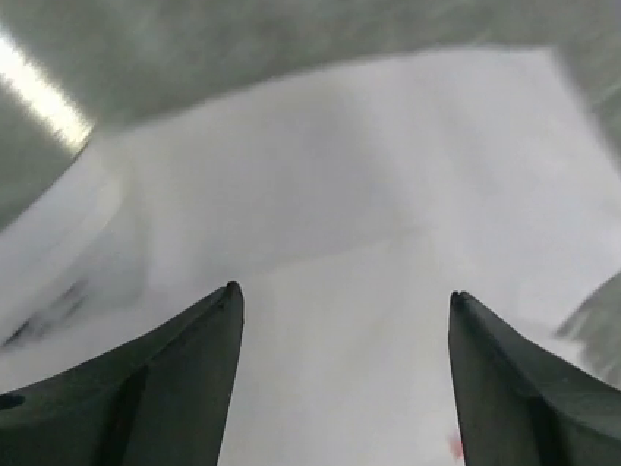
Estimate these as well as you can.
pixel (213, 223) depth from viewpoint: 30.3 cm
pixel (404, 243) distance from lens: 35.8 cm
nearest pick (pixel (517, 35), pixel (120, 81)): pixel (120, 81)
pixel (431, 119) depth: 35.6 cm
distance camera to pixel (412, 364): 37.1 cm
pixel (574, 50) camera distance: 40.4 cm
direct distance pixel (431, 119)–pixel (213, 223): 15.2 cm
